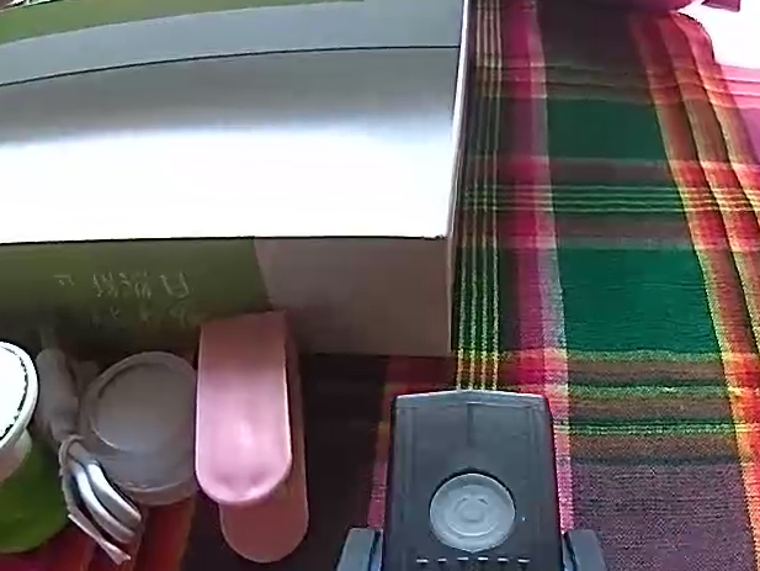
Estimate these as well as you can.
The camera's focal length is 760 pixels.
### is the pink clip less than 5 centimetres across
Yes

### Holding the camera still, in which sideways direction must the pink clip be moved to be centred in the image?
Right

